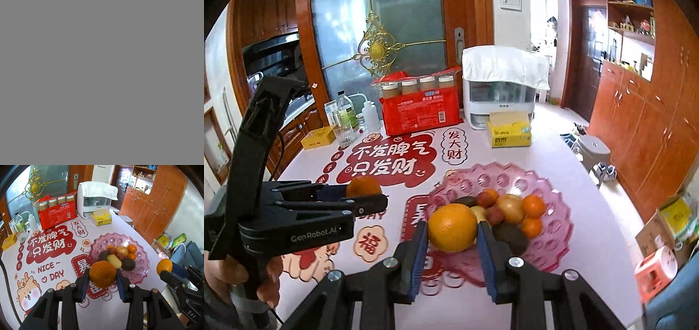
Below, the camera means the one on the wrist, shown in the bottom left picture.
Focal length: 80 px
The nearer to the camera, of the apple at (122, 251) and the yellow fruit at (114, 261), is the yellow fruit.
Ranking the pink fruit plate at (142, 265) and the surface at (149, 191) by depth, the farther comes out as the surface at (149, 191).
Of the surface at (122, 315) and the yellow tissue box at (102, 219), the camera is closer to the surface at (122, 315).
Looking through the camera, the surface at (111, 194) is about 472mm away.
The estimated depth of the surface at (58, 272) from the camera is 290mm.
